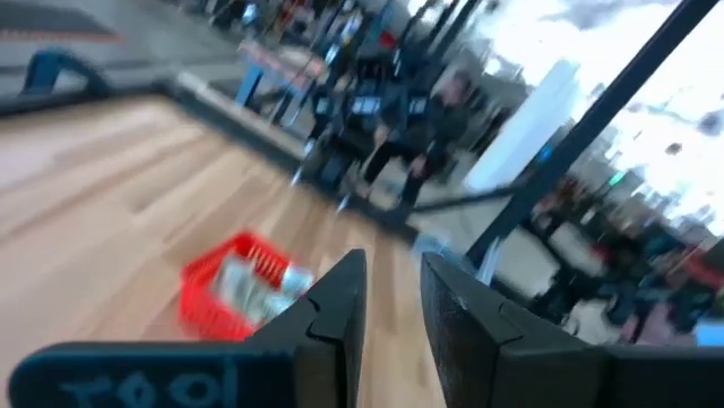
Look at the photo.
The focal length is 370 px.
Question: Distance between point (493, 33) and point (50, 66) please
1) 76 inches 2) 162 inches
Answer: 2

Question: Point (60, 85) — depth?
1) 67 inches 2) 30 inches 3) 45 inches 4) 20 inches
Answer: 4

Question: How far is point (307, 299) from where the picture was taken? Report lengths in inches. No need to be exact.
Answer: 3 inches

